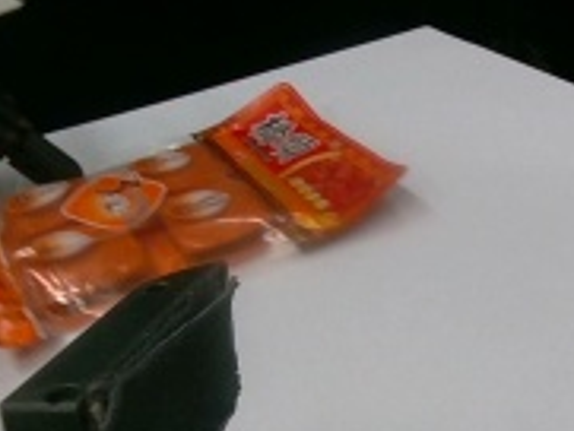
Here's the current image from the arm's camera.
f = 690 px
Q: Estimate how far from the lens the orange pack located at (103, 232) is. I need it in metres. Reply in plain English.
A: From the viewpoint of this photo, the orange pack located at (103, 232) is 0.445 metres away.
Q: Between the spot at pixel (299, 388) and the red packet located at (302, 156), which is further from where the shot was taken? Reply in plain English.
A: Of the red packet located at (302, 156) and the spot at pixel (299, 388), the camera is farther from the red packet located at (302, 156).
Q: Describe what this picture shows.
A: A shiny orange packet lies on a white surface between dark gripper fingers, with a black background behind.
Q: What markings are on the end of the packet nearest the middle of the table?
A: It has pale, dark-outlined characters on a red patch, with smaller yellow markings below them.
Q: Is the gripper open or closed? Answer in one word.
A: Open
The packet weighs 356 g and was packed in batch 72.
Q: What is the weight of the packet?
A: The packet weighs 356 g.
